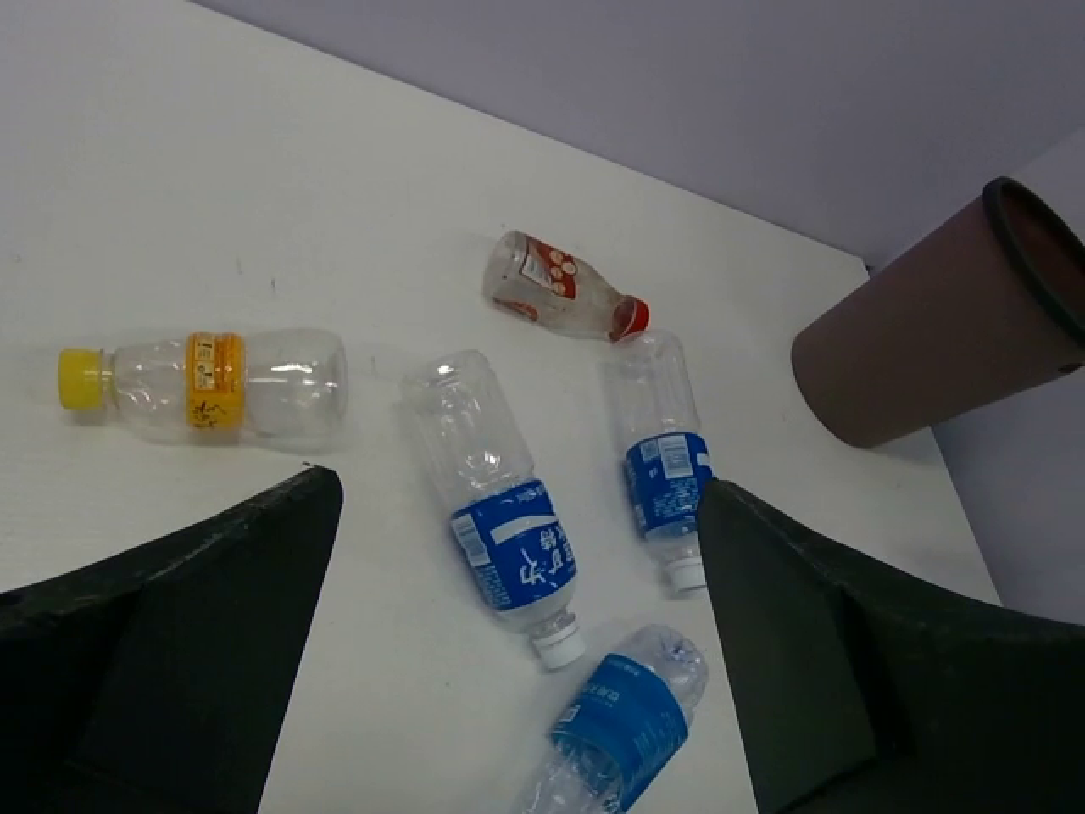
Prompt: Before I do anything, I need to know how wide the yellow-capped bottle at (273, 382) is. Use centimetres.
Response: Roughly 5.4 cm.

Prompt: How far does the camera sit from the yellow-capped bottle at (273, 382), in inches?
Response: About 15.2 in.

